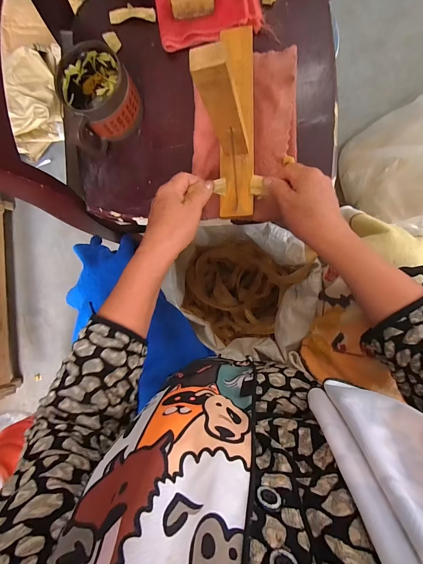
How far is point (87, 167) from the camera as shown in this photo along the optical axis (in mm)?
449

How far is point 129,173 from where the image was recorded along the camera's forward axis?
43.8 centimetres

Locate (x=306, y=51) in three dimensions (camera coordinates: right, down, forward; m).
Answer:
(0.134, -0.325, 0.392)

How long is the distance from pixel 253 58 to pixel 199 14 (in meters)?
0.109

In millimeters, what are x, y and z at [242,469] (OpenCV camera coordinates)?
(21, 124, 184)

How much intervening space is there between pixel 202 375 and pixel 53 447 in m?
0.147

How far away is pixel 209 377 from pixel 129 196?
297 millimetres

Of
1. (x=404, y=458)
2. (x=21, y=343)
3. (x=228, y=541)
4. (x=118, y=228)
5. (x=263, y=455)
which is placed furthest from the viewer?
(x=21, y=343)

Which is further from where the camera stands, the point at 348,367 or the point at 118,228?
the point at 118,228

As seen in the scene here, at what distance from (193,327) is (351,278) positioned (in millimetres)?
296

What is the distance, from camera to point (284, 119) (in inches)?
15.23

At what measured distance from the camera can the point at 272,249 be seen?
1.532 ft

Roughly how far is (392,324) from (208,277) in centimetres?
46.3

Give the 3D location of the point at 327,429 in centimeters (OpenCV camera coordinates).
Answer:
(8.7, 11.1, 20.9)

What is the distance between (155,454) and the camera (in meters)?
0.184

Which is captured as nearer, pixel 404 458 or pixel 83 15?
pixel 404 458

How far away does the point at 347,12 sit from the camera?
2.695 feet

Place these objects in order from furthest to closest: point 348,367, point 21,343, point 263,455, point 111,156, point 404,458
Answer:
1. point 21,343
2. point 111,156
3. point 348,367
4. point 263,455
5. point 404,458

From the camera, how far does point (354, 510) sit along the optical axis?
159mm

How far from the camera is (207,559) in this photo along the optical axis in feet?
0.455

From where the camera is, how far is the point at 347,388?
0.809ft

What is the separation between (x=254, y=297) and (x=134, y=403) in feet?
1.364

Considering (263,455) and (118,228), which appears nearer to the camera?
(263,455)
